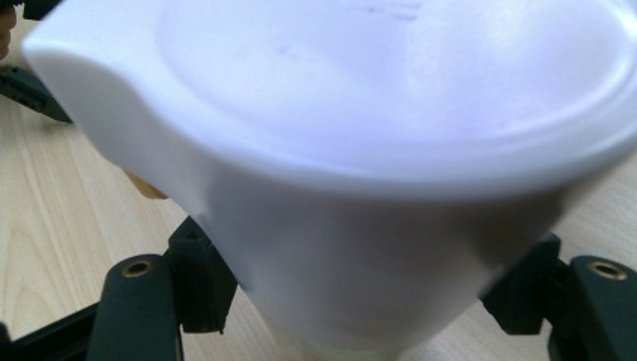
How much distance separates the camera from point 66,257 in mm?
189

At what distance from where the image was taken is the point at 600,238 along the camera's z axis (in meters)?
0.157

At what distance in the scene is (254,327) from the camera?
0.493ft

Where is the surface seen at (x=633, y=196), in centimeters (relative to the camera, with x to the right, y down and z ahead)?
(16.3, 0.8, 16.8)

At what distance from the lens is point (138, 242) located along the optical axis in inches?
7.39

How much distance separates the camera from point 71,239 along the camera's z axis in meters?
0.195

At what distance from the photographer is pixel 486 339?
0.143 meters

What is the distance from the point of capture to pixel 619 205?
166 millimetres

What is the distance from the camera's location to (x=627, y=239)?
156 millimetres

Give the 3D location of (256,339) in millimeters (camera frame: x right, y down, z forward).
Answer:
(-28, 72, 147)

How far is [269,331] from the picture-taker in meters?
0.149
